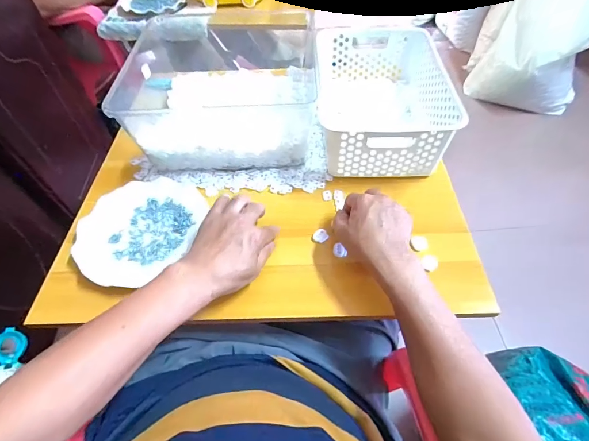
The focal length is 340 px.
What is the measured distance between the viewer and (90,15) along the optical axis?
1.016m

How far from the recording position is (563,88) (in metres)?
1.328

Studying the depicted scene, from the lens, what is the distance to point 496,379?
0.316m

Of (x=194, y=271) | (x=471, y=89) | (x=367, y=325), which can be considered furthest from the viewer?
(x=471, y=89)

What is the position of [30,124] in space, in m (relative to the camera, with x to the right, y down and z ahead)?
(-0.629, -0.229, 0.816)

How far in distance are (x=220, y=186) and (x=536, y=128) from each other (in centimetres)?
161.0

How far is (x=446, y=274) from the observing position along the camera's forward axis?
484 mm

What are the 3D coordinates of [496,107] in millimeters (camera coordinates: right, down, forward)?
(958, -540, 1576)

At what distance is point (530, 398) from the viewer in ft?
1.814

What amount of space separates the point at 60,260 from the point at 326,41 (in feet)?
1.931

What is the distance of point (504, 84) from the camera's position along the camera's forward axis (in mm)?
1388

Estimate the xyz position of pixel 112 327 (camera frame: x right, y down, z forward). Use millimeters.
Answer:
(-169, 99, 315)

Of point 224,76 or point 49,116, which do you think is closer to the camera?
point 224,76

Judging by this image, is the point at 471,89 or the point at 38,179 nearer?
the point at 38,179

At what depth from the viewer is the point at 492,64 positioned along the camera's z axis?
1383 mm

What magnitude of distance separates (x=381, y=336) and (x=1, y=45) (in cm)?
100.9

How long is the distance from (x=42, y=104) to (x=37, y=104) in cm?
1.4

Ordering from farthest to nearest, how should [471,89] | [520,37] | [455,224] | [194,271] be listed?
[471,89] → [520,37] → [455,224] → [194,271]

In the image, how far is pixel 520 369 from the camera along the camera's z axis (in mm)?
591

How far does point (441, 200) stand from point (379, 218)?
0.636 feet

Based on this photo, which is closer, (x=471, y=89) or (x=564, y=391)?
(x=564, y=391)

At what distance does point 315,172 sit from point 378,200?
17.0 centimetres

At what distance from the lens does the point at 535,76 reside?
1.301 m
